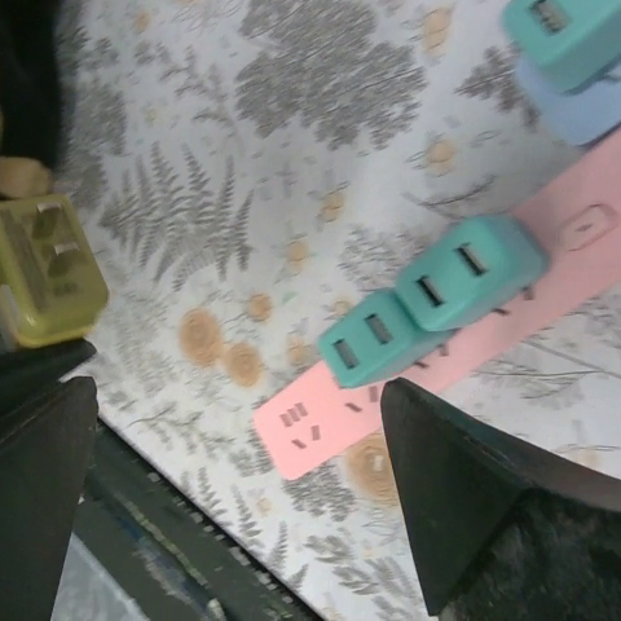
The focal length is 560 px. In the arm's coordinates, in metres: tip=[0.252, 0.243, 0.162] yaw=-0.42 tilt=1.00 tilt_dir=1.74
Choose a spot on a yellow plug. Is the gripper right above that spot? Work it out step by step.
Yellow plug: at (44, 285)
Going straight down, the gripper lands at: (385, 348)
Gap right in the picture ≈ -0.050 m
Gap up in the picture ≈ 0.026 m
Picture right, in the arm's axes = (cos(yaw), sin(yaw)) = (cos(-0.42), sin(-0.42)) = (0.913, -0.408)
Picture up, in the arm's axes = (-sin(yaw), cos(yaw)) = (0.408, 0.913)
Move = gap right × picture right + gap up × picture up = -0.050 × (0.913, -0.408) + 0.026 × (0.408, 0.913) = (-0.035, 0.044) m
New position = tip + move = (0.252, 0.243) + (-0.035, 0.044) = (0.217, 0.287) m
Length of the move = √((-0.035)² + 0.044²) = 0.056 m
Lined up (within 0.02 m)? 0.056 ≥ 0.02, so no
